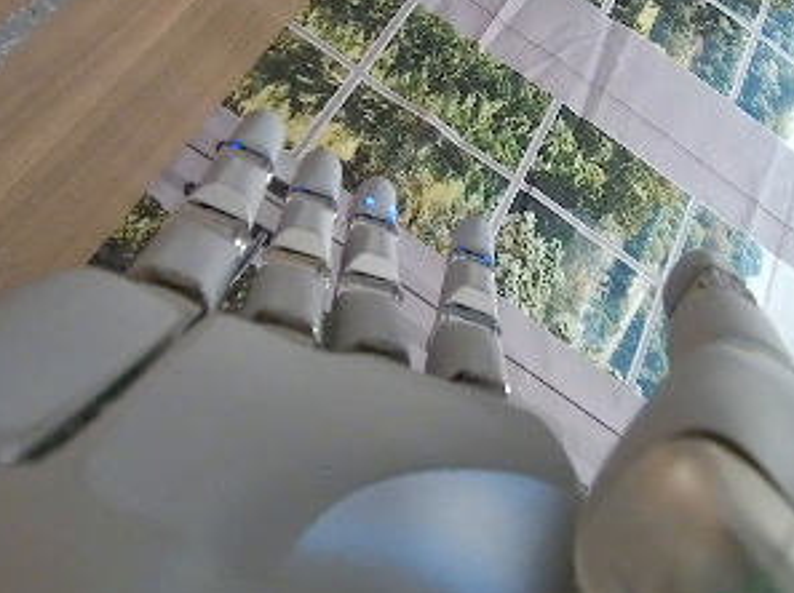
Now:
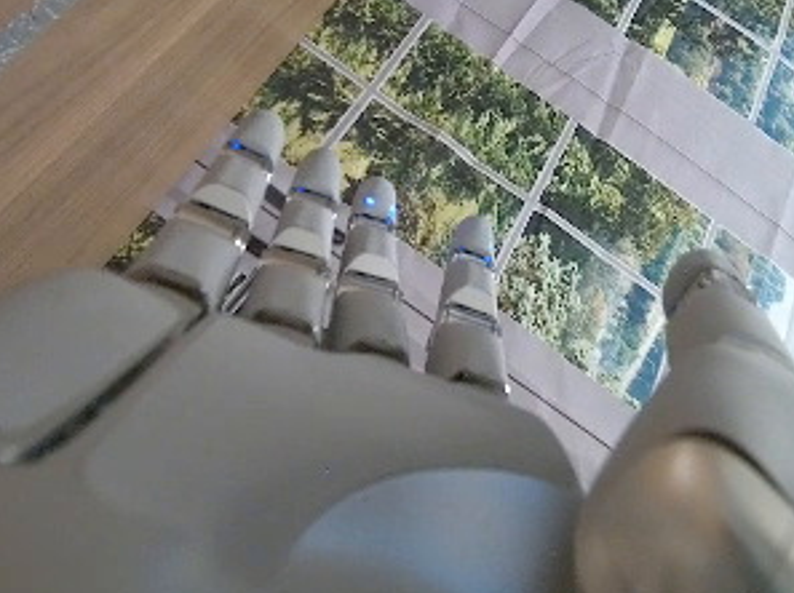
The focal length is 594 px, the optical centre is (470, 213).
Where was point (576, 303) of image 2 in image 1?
[560, 278]
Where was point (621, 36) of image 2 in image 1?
[605, 16]
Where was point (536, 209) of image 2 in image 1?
[521, 188]
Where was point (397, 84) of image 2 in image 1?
[384, 65]
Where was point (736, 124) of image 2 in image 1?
[717, 102]
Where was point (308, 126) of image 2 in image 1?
[298, 108]
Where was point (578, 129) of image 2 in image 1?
[562, 109]
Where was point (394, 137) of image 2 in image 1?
[381, 119]
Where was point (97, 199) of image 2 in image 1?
[94, 182]
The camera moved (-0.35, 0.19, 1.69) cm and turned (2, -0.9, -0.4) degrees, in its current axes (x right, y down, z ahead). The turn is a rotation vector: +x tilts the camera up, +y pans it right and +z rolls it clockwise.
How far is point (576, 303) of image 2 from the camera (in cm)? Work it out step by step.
Match in image 1: (560, 278)
Lens distortion: small
Corrected for the turn = (560, 278) rotated by (-2, 0.9, 0.4) degrees = (569, 300)
Shift in x = 569 - 576 = -7 px, too small to triangulate
Depth ≈ 60.0 cm
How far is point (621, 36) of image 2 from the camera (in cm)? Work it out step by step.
Match in image 1: (605, 16)
Lens distortion: small, but non-square pixels can throw off triangulation
Depth ≈ 74.4 cm
